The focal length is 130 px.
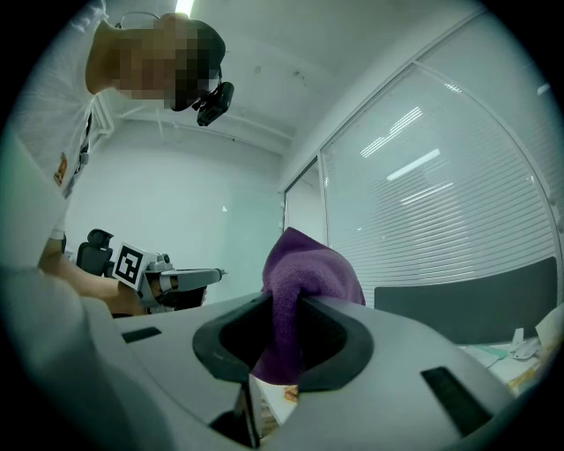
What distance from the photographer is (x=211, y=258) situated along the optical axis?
5.069 feet

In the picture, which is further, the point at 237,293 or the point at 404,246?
the point at 237,293

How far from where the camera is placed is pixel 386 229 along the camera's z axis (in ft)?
2.014

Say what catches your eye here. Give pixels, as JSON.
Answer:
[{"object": "cloth", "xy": [309, 264]}]

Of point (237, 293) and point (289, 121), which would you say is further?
point (289, 121)

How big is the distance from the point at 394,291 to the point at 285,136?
2.794m

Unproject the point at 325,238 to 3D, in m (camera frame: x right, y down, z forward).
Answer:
(0.338, 0.100, 1.046)

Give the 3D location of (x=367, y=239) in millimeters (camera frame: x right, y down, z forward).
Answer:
(496, 79, 717)

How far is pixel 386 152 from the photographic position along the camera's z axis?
66.0cm

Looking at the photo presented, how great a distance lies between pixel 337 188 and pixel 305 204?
2.259 ft

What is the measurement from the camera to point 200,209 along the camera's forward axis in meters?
1.684

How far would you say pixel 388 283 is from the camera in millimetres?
532

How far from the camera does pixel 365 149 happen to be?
0.829 m

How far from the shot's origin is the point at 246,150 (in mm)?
2333

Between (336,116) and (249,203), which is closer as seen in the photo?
(336,116)

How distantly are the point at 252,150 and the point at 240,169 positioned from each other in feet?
2.002

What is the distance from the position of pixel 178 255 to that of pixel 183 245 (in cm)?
15.0

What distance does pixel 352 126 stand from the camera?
99.1cm
